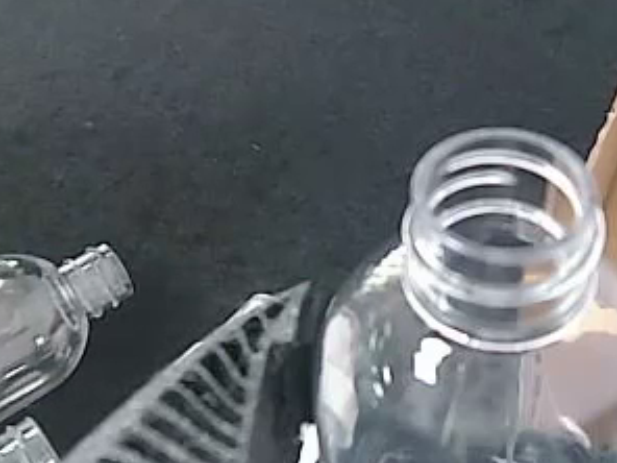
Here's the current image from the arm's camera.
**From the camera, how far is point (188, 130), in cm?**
Point (188, 130) sits about 34.8 cm away.

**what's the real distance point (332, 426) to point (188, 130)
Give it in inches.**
Somewhere around 9.5 in.

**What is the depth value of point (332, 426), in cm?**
Depth: 11.9 cm.

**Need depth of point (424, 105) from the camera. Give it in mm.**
It's roughly 346 mm from the lens.

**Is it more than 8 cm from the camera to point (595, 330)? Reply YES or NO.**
YES

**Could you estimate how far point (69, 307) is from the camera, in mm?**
The depth is 285 mm.

